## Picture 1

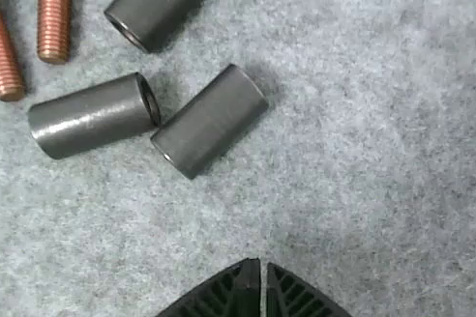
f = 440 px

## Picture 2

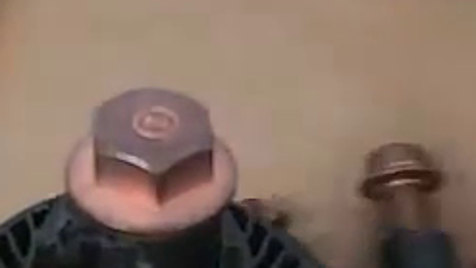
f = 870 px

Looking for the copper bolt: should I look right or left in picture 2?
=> Right.
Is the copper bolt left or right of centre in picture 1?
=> Left.
